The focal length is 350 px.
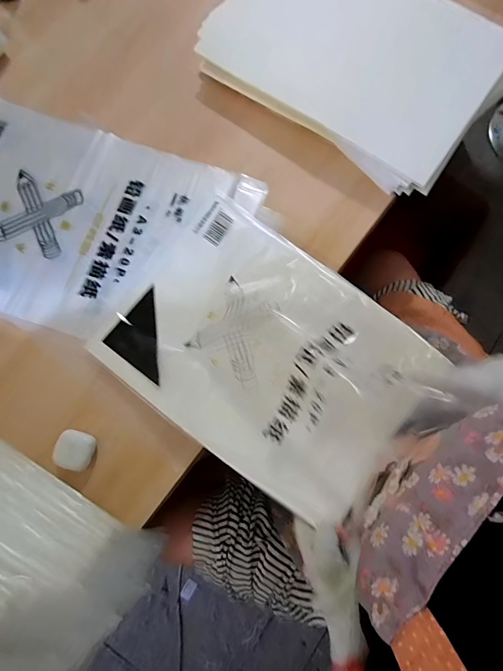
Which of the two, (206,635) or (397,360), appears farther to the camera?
(206,635)

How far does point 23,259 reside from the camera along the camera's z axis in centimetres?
57.5

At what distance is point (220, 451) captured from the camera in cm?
43.7

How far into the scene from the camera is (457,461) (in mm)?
260

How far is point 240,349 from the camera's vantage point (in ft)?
1.531

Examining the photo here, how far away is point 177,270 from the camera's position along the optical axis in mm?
544

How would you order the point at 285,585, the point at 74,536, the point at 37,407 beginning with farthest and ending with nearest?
1. the point at 37,407
2. the point at 285,585
3. the point at 74,536

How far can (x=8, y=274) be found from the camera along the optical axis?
0.571 metres

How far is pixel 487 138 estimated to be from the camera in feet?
4.899

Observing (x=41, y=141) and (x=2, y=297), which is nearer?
(x=2, y=297)

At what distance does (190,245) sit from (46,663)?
1.550 ft

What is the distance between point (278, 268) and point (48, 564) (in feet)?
1.293

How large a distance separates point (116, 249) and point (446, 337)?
1.747ft

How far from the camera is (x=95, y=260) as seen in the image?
567 mm

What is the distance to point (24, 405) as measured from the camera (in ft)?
1.669

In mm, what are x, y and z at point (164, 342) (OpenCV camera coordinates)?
(-121, 14, 515)

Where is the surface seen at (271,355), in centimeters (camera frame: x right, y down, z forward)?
(2.7, 2.8, 44.3)

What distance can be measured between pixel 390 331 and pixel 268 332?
0.497ft

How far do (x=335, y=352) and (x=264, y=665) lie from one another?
146.2cm

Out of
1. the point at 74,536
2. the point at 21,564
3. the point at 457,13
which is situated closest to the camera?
the point at 21,564

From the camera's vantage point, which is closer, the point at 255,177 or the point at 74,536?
the point at 74,536

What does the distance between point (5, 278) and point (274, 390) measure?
0.446m

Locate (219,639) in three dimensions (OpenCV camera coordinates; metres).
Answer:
(-0.112, 1.121, 1.232)
